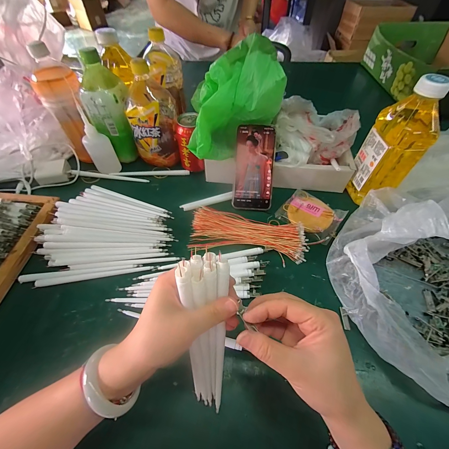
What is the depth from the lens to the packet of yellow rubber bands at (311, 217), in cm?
44.3
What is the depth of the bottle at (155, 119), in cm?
48.3
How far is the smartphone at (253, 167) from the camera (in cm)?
44.7
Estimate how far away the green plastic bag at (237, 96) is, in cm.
40.6
